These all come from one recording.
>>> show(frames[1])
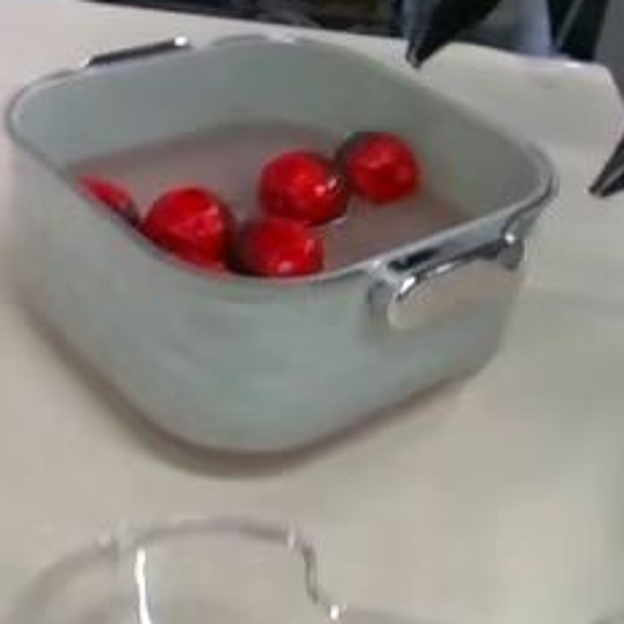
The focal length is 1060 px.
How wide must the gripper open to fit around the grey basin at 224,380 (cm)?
About 16.6 cm.
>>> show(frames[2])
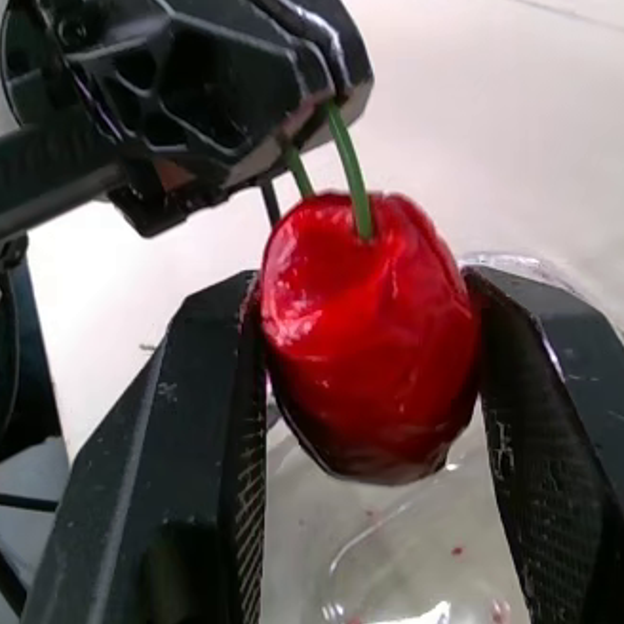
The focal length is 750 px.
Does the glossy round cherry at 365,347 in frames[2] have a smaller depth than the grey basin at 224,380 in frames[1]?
Yes.
